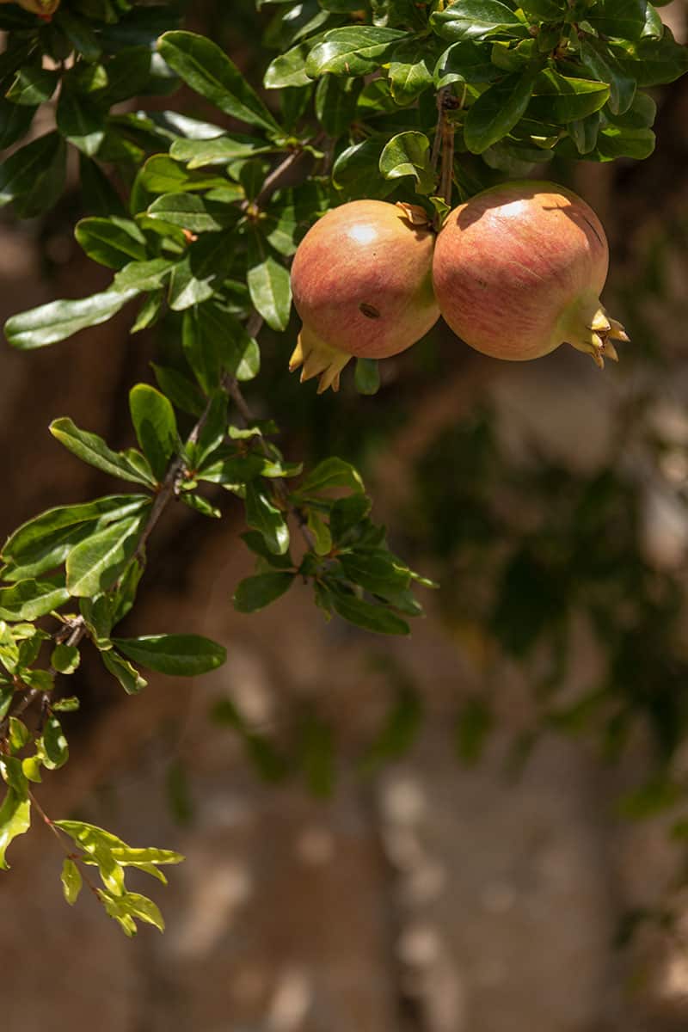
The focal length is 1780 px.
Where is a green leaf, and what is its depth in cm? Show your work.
Pixel: (215, 77)
Edges: (164, 34), (278, 131)
Apparent span = √((278 - 164)² + (131 - 34)²) = 150 px
Physical span ≈ 7.4 cm
Distance from the camera = focal length · physical span / apparent span = 1780 · 7.4 / 150 = 87.8 cm
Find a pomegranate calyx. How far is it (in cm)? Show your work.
Pixel: (595, 334)
Edges: (574, 316), (618, 355)
Apparent span = √((618 - 574)² + (355 - 316)²) = 59 px
Physical span ≈ 2.4 cm
Distance from the camera = focal length · physical span / apparent span = 1780 · 2.4 / 59 = 72.4 cm
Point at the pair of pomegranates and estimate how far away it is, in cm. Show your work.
Pixel: (454, 273)
Edges: (293, 292), (605, 264)
Apparent span = √((605 - 293)² + (292 - 264)²) = 313 px
Physical span ≈ 12.9 cm
Distance from the camera = focal length · physical span / apparent span = 1780 · 12.9 / 313 = 73.4 cm
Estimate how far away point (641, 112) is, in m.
0.775
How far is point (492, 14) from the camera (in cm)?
73.9
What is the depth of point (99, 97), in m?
0.919
